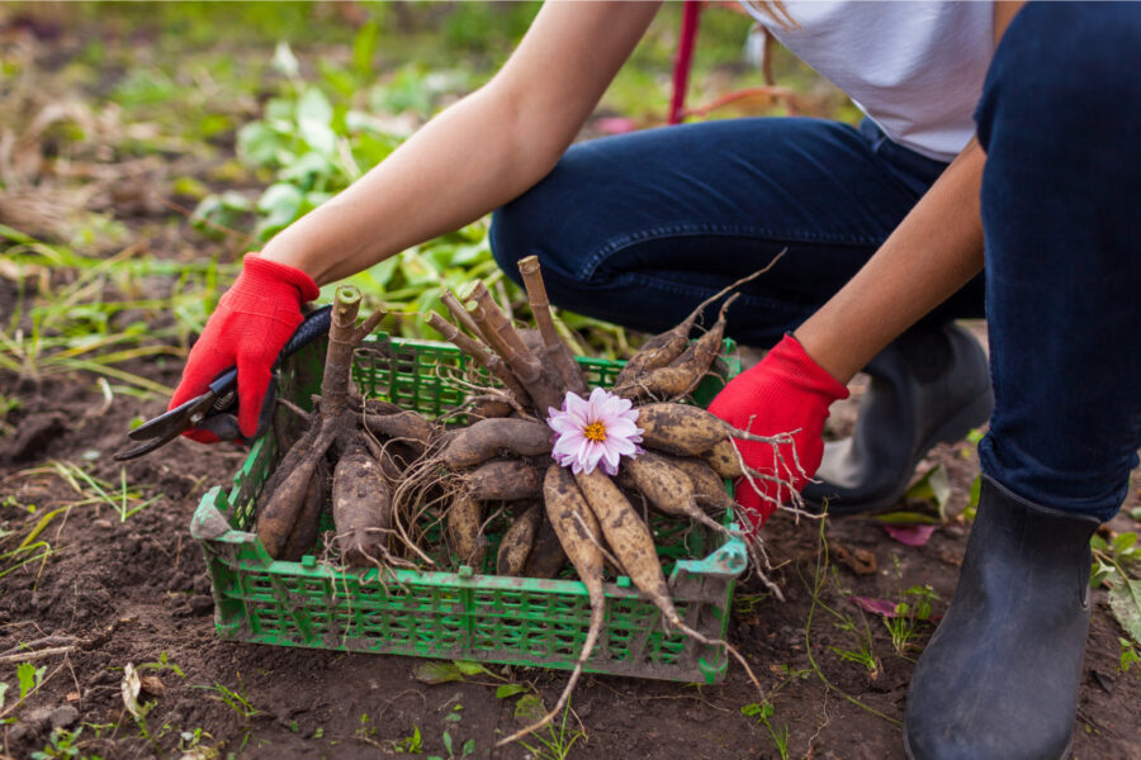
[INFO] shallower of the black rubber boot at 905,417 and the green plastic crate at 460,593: The green plastic crate
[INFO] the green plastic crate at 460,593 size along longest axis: 376 mm
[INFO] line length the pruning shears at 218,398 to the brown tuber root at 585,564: 302 mm
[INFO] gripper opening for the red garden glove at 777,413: 87 mm
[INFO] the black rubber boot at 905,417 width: 100 mm
